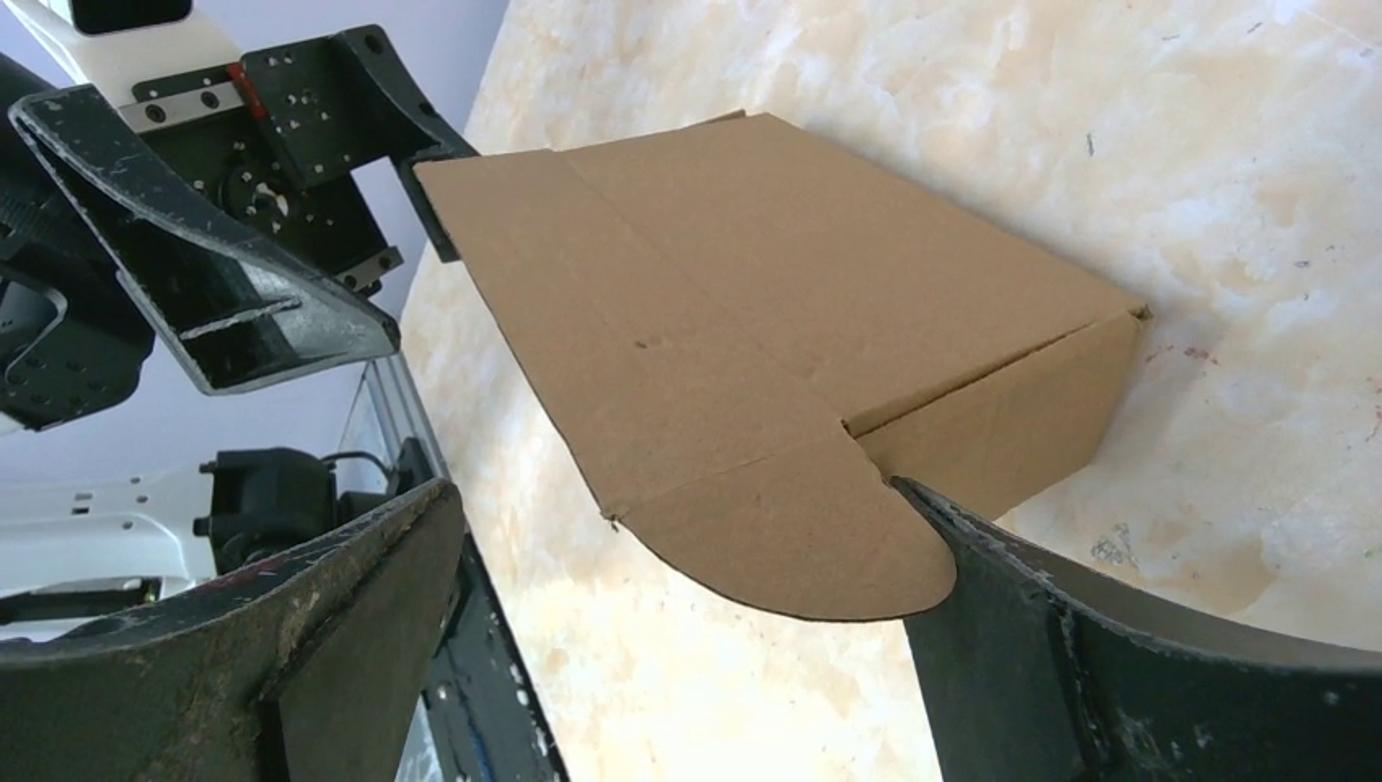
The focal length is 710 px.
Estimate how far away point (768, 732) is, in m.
0.27
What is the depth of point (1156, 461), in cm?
18.3
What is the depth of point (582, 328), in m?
0.16
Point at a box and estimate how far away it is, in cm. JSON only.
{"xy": [789, 334], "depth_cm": 16.2}
